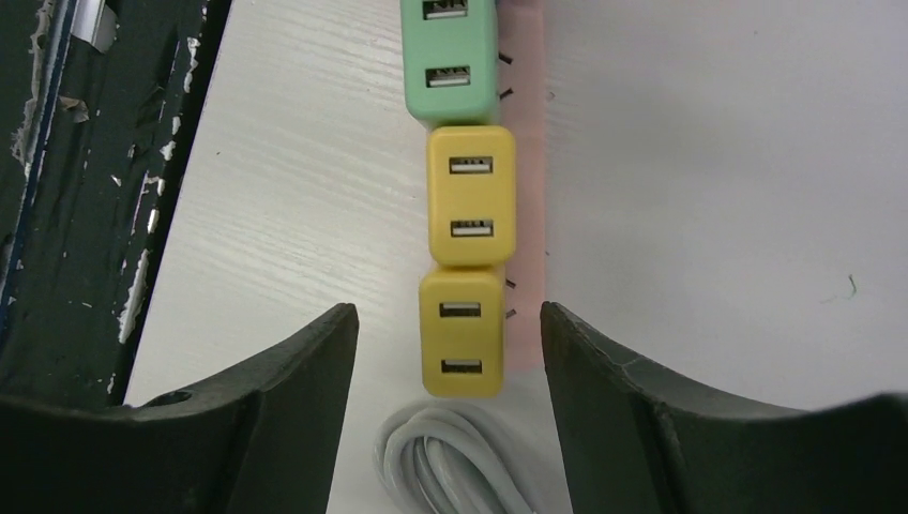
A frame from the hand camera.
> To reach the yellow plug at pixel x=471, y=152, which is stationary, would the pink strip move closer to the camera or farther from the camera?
closer
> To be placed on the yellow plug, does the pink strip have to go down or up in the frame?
down
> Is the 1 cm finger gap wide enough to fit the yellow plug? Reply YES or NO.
NO
